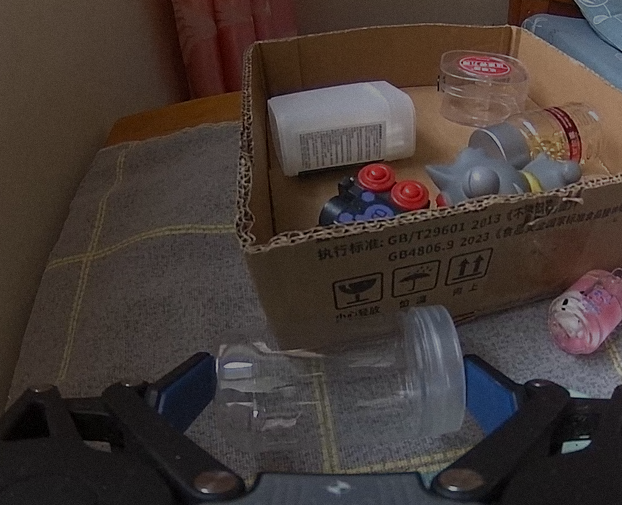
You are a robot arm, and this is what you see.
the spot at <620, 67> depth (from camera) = 0.713m
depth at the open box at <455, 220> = 0.146m
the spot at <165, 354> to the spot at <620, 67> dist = 1.065m
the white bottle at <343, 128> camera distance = 0.234m
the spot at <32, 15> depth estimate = 0.252m
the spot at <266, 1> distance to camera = 0.663m
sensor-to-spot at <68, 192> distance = 0.321m
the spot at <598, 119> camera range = 0.213m
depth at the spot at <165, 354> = 0.203m
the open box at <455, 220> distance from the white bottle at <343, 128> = 0.112m
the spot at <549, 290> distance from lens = 0.194m
